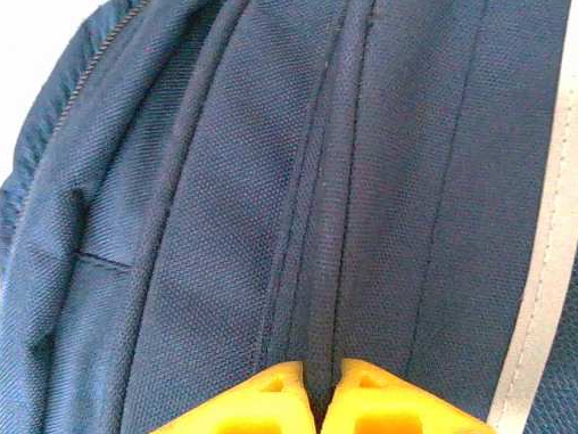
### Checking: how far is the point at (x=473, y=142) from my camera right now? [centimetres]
Roughly 10.3 cm from the viewpoint.

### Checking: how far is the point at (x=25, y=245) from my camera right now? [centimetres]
Roughly 11.7 cm from the viewpoint.

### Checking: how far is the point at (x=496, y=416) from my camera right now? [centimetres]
Roughly 9.9 cm from the viewpoint.

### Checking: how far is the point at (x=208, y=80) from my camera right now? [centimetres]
Roughly 10.9 cm from the viewpoint.

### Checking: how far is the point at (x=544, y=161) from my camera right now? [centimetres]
Roughly 9.8 cm from the viewpoint.

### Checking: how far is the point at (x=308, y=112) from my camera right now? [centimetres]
Roughly 10.0 cm from the viewpoint.

